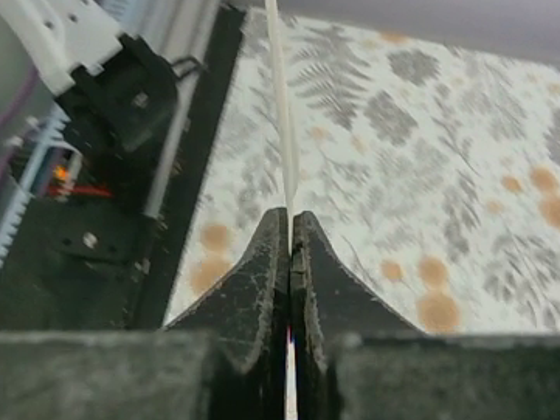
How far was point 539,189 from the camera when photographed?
2.051ft

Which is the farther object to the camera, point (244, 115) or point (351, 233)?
point (244, 115)

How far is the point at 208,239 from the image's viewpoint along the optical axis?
0.559 meters

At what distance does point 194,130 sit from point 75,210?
0.145 m

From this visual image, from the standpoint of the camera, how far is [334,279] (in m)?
0.101

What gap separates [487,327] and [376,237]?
0.126 meters

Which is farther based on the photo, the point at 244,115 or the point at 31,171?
the point at 244,115

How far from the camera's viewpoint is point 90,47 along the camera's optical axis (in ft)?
1.474

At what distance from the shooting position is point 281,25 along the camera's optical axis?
70.8 cm

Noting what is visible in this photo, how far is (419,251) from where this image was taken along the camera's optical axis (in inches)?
22.60

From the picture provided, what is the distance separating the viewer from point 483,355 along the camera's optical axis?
0.034 m

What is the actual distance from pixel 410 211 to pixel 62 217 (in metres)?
0.323

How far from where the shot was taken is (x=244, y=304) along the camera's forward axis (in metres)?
0.091

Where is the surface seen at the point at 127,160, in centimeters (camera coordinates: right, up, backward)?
(-13.4, 4.5, -54.1)

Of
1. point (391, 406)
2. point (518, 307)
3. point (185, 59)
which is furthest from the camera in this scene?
point (185, 59)

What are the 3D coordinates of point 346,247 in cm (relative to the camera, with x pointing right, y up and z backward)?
(6.2, -3.4, -56.9)

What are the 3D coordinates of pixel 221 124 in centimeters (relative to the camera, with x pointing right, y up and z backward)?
(-6.1, 8.9, -62.6)

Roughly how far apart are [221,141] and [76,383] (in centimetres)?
58.8

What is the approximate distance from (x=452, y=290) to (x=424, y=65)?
11.09 inches

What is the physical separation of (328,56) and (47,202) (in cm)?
34.4

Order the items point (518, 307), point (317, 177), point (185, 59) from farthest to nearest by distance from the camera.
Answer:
point (185, 59) > point (317, 177) > point (518, 307)

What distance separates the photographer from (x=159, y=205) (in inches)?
22.55

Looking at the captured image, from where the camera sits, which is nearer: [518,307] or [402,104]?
[518,307]
